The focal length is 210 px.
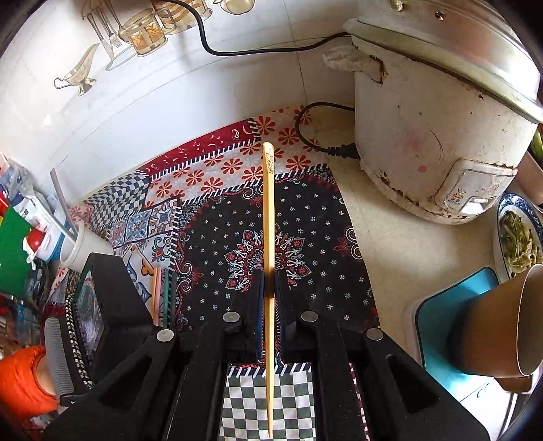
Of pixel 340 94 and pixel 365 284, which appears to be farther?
pixel 340 94

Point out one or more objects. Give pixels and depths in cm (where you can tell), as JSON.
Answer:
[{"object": "blue-topped box", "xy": [438, 322]}, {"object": "yellow chopstick", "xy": [268, 210], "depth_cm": 11.8}, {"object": "brown cup", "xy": [492, 332]}, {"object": "white cup", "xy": [81, 244]}, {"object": "worn white rice cooker", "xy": [424, 119], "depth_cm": 11.6}]

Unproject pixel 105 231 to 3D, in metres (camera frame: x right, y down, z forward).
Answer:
(-0.362, 0.017, 0.375)

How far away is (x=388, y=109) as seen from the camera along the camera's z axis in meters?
0.147

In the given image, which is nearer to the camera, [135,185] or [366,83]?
[366,83]

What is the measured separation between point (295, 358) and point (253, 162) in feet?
1.054

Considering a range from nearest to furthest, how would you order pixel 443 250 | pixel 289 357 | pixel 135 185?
pixel 289 357 < pixel 443 250 < pixel 135 185

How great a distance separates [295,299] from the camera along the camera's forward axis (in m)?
0.092

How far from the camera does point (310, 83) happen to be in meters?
0.278

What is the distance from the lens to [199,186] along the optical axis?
0.347m

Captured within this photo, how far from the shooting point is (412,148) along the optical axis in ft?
0.488

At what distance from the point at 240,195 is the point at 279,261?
0.124 metres

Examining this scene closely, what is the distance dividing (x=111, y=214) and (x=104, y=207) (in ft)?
0.172

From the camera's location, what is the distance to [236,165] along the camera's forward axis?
0.353m

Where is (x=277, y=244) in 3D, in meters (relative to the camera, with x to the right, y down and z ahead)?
(0.015, 0.025, 0.260)

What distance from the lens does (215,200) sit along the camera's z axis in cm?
32.2

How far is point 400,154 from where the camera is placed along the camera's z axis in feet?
0.553

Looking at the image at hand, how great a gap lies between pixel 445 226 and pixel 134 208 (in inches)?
21.35
